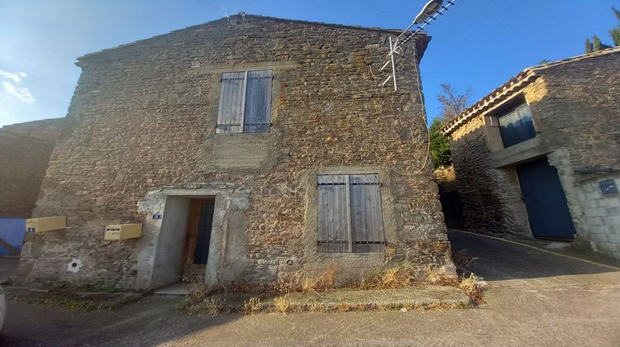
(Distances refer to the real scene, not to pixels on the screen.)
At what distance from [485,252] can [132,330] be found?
7.43 m

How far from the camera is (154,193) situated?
5051 mm

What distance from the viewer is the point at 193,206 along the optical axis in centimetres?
585

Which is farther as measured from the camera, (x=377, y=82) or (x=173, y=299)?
(x=377, y=82)

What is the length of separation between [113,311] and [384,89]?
662 centimetres

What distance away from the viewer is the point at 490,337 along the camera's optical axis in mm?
2668

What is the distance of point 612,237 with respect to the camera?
524 centimetres

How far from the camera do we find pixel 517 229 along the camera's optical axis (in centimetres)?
778

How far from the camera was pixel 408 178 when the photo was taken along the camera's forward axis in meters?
4.75

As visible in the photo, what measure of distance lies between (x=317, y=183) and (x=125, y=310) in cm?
394

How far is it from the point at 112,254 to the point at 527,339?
683cm

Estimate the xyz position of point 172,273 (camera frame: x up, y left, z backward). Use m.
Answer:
(-2.21, 3.05, -5.19)

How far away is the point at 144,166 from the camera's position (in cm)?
525

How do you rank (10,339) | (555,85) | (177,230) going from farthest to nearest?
(555,85) > (177,230) > (10,339)

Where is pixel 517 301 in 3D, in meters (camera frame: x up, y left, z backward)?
(-1.90, -3.10, -3.49)

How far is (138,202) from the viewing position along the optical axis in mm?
5043

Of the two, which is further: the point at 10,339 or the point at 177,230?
the point at 177,230

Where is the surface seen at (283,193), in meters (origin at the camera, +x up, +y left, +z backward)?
(-0.42, 0.56, -4.89)

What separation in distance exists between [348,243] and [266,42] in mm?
5286

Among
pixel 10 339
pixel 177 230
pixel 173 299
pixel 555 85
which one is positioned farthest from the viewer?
pixel 555 85

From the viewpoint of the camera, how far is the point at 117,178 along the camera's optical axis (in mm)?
5227

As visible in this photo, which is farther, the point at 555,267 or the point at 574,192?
the point at 574,192

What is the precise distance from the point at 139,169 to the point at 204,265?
8.64 ft
